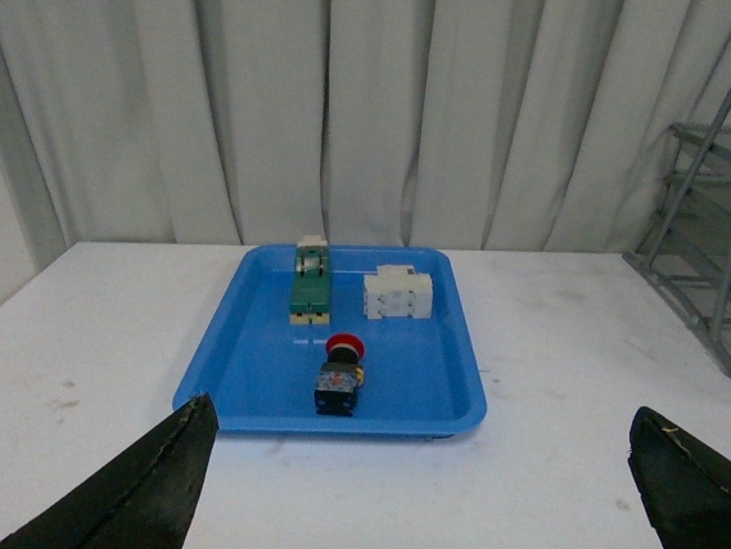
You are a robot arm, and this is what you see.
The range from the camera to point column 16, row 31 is 0.59 metres.
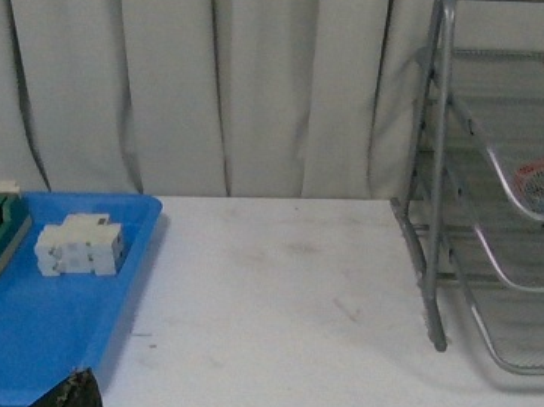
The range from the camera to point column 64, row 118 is 0.68 metres.
